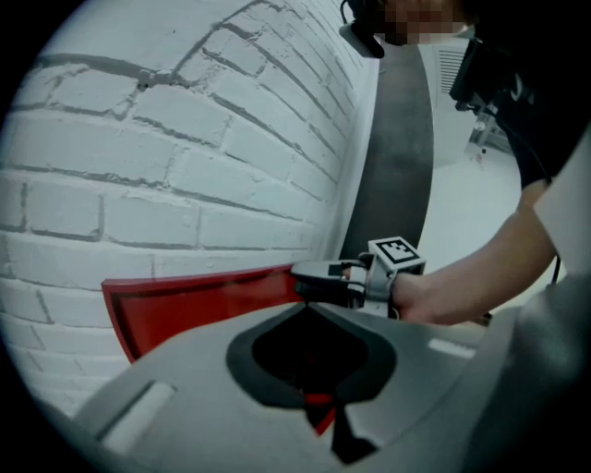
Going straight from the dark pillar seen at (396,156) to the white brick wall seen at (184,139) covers forty-seven centimetres.
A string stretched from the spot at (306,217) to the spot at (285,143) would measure fifteen centimetres.
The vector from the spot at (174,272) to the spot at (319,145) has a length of thirty-four centimetres.
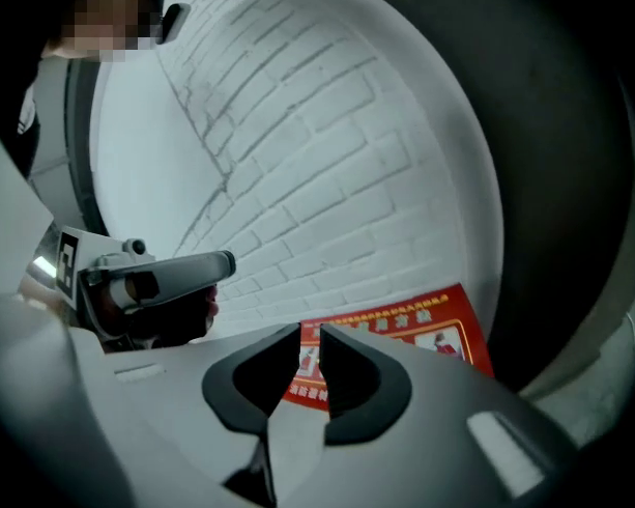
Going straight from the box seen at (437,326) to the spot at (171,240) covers ninety centimetres.
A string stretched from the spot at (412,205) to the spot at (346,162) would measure fourteen centimetres.
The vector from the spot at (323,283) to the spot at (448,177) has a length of thirty-four centimetres.
